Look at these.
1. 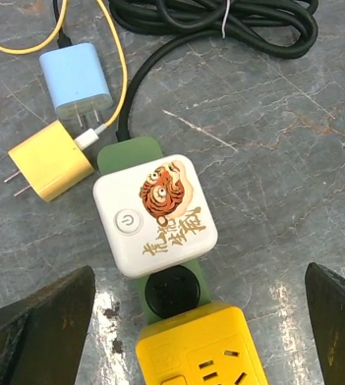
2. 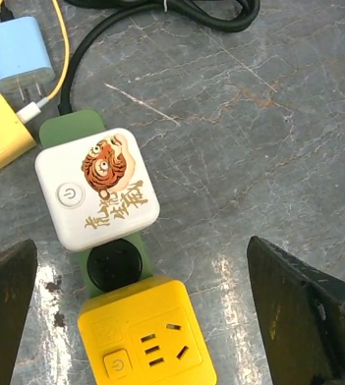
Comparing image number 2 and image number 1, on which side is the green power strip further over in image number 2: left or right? left
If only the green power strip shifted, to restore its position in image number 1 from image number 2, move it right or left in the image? right
